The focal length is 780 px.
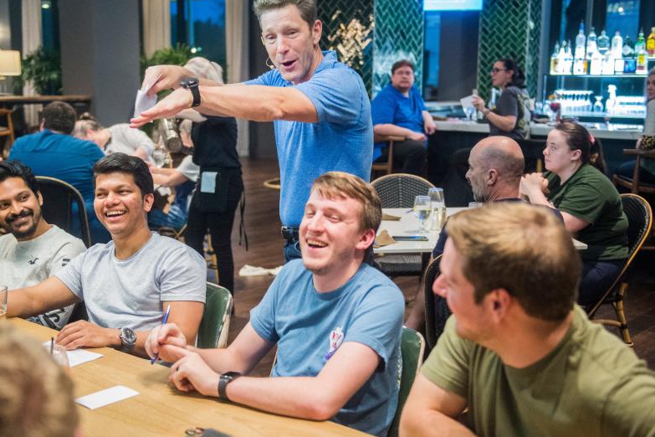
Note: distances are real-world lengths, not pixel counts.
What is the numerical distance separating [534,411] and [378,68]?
8600 millimetres

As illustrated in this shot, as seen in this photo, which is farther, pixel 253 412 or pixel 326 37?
pixel 326 37

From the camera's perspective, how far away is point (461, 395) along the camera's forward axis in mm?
1534

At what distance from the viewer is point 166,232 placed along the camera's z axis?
5714mm

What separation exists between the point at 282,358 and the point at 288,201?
2.27 ft

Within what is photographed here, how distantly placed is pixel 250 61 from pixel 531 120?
707 cm

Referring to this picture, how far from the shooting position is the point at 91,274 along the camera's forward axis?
2.62 meters

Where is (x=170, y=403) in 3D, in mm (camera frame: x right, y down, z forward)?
(-356, 418, 1752)

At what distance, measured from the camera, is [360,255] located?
207cm

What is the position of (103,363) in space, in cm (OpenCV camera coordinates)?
(-59, 38, 203)

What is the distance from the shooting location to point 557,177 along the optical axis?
4.79 metres

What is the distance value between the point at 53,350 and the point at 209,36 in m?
13.2

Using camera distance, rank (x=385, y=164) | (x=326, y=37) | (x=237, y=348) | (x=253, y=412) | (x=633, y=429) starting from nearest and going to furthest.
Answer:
(x=633, y=429), (x=253, y=412), (x=237, y=348), (x=385, y=164), (x=326, y=37)

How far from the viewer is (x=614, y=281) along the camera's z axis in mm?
3915

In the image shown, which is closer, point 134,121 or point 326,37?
point 134,121

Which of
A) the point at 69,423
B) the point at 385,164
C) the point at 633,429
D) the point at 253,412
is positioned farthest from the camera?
the point at 385,164

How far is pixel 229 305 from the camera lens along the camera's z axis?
8.04 feet

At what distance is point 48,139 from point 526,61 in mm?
6432

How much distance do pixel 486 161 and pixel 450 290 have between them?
1.99 meters

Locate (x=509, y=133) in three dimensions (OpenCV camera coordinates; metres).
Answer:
(1.51, -0.71, 6.52)

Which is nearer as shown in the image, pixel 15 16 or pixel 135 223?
pixel 135 223

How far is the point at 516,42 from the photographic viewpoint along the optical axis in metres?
9.44

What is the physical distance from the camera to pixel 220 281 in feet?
15.3
